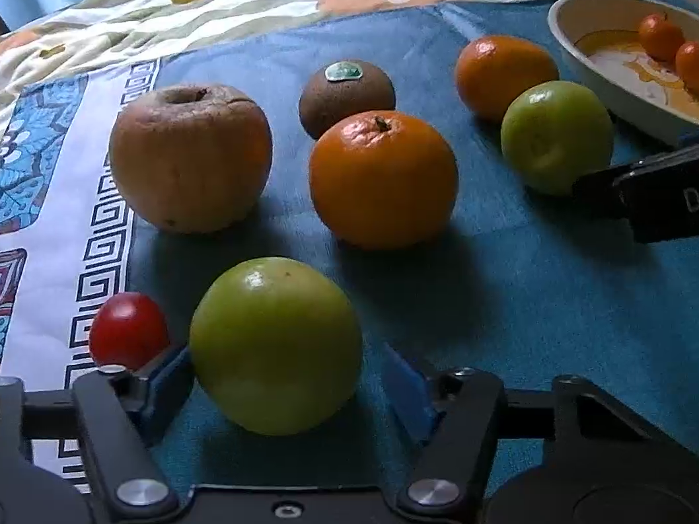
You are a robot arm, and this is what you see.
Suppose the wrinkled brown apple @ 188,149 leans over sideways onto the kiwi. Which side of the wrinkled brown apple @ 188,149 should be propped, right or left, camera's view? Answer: right
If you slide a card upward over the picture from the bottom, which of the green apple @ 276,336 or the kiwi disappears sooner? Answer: the green apple
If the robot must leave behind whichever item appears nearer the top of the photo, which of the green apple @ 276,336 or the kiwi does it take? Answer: the green apple
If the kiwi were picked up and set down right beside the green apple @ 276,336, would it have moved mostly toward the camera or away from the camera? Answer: toward the camera
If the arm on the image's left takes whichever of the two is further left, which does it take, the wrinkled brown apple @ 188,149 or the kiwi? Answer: the wrinkled brown apple
